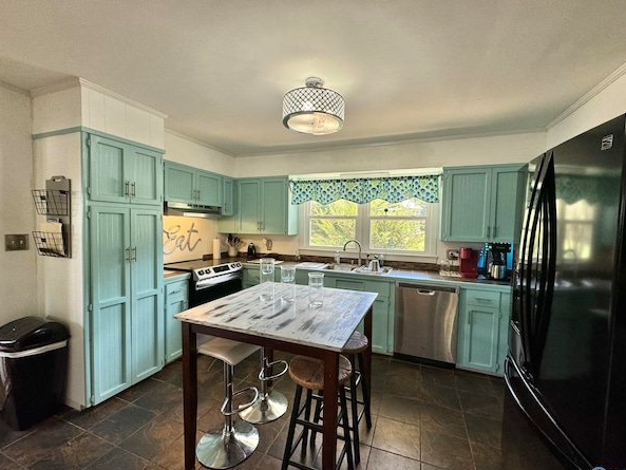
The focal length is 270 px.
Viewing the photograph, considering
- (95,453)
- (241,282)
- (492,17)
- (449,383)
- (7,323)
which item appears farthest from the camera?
(241,282)

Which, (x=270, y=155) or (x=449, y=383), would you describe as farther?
(x=270, y=155)

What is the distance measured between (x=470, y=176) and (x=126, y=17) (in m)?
3.10

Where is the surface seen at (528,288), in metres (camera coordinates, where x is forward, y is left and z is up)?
(1.24, -1.00, -0.25)

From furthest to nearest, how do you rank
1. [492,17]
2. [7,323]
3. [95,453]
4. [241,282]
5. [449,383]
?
1. [241,282]
2. [449,383]
3. [7,323]
4. [95,453]
5. [492,17]

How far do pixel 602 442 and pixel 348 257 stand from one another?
10.0 feet

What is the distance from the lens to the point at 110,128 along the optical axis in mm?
2177

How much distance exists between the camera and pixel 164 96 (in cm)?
220

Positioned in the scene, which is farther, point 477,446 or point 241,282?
point 241,282

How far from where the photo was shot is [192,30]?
4.63ft

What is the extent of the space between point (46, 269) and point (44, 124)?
3.73 feet

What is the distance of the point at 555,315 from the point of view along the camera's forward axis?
0.99m

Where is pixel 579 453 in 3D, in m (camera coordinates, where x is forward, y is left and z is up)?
(0.83, -0.84, -0.69)

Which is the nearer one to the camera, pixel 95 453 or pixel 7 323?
pixel 95 453

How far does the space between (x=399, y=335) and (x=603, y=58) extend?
103 inches

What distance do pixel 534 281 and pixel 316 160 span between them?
295 centimetres

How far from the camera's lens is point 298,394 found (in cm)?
151

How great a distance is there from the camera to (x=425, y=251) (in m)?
3.44

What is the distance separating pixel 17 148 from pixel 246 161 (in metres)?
2.39

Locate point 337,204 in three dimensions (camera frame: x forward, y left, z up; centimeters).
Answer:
(393, -36, 44)

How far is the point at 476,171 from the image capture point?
2.88 metres

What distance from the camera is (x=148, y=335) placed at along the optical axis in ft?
8.23

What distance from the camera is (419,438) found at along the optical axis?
1.84 m
